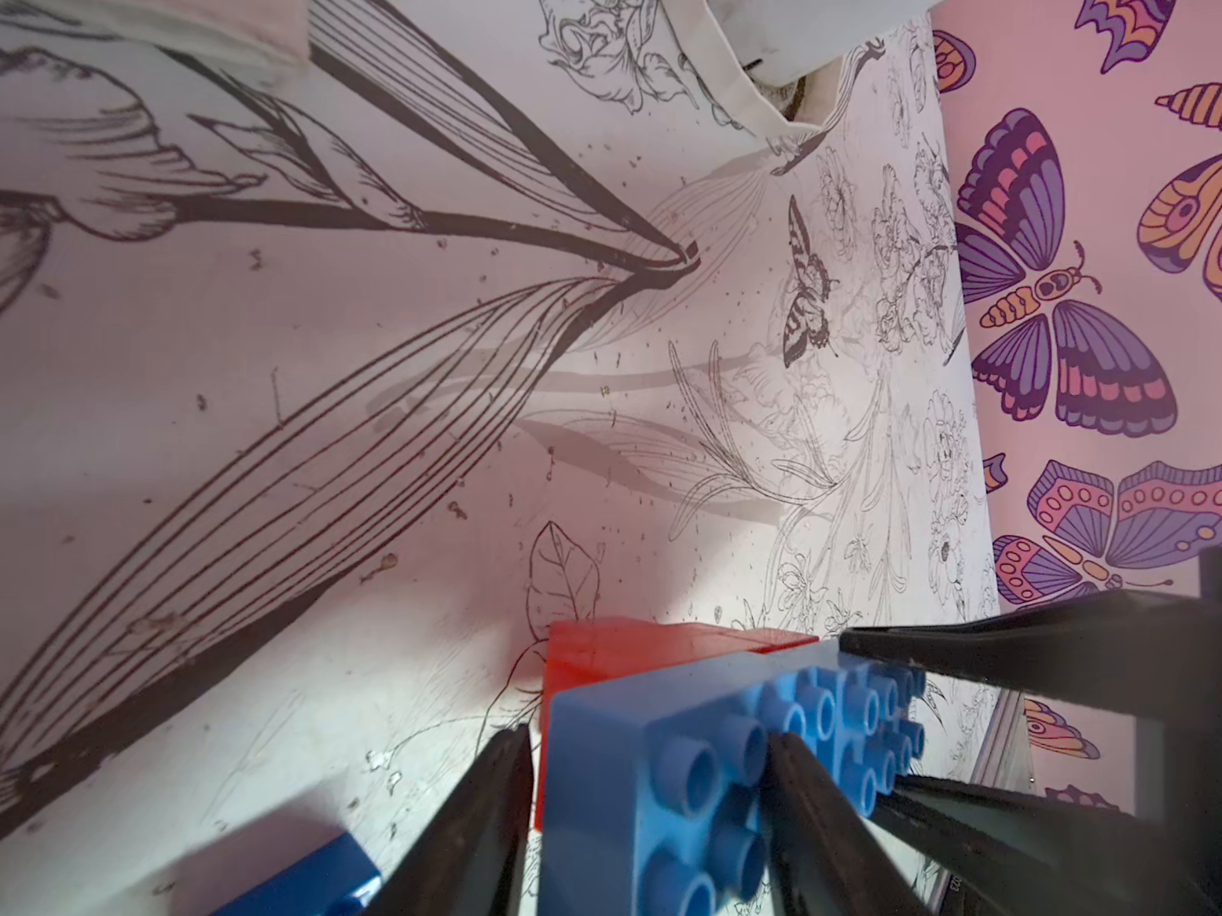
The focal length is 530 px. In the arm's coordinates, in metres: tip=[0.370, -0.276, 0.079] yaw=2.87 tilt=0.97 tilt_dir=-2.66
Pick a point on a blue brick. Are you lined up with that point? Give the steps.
Blue brick: pixel (655, 849)
Where the gripper would land if lowered straight down: (650, 762)
Offset right in the image ~ -0.016 m
Offset up in the image ~ -0.002 m
Image right, in the arm's axes = (cos(yaw), sin(yaw)) = (cos(2.87), sin(2.87)) = (-0.963, 0.268)
Image up, in the arm's axes = (-sin(yaw), cos(yaw)) = (-0.268, -0.963)
Move = offset right * image right + offset up * image up = -0.016 * (-0.963, 0.268) + (-0.002) * (-0.268, -0.963) = (0.016, -0.002) m
Goal = tip + move = (0.370, -0.276) + (0.016, -0.002) = (0.386, -0.278) m
Length of the move = sqrt(0.016**2 + (-0.002)**2) = 0.016 m
Lined up (within 0.02 m)? 0.016 < 0.02, so yes
